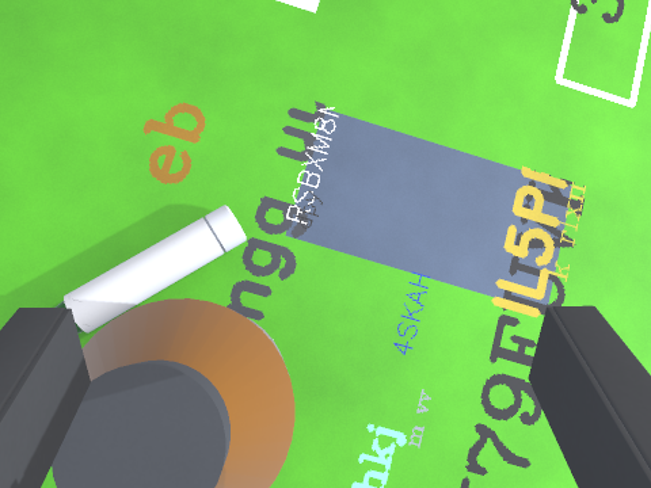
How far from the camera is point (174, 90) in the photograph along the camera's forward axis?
0.254 meters

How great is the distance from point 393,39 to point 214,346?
0.191 metres

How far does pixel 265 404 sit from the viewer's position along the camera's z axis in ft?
0.437

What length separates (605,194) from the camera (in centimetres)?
26.6

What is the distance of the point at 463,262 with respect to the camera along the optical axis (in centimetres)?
25.4

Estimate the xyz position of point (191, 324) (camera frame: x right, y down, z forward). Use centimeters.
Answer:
(-3.2, 1.9, 13.6)

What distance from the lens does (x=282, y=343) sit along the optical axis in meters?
0.242

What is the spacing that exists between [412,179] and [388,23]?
7.7 centimetres

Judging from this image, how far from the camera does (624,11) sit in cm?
28.2

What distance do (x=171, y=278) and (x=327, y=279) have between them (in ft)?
0.215

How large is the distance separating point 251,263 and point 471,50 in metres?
0.146

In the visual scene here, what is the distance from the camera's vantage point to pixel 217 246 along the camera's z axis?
9.06 inches

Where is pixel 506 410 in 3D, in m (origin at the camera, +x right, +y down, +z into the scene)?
(0.079, 0.073, 0.246)

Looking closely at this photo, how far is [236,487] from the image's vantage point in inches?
5.06

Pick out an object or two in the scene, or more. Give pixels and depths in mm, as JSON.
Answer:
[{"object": "marker", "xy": [153, 270], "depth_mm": 224}, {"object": "bottle", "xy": [179, 405], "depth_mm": 103}]
